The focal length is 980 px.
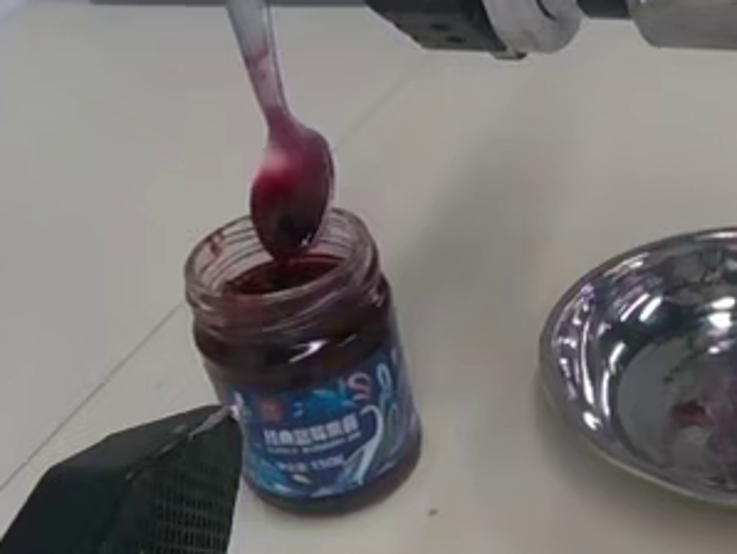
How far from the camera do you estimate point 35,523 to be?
0.238 feet

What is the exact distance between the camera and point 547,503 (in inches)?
11.12

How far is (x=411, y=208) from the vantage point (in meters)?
0.44

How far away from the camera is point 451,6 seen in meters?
0.24

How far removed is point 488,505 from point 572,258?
135mm

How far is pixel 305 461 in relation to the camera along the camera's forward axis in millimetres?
280

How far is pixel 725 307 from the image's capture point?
0.33 m

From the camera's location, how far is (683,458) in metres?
0.28

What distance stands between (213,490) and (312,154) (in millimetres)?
182

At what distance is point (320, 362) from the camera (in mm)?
266

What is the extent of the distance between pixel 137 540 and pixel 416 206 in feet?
1.23

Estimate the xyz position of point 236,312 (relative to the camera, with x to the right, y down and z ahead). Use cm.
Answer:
(-3.4, 1.0, 26.6)

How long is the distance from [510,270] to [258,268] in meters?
0.14

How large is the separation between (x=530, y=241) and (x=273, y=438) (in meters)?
0.17

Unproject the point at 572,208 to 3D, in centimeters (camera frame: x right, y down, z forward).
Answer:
(8.8, -2.9, 42.1)

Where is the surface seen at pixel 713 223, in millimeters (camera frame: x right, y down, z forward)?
(142, -22, 392)

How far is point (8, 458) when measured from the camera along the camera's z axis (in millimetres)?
343

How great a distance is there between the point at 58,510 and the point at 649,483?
0.24 metres
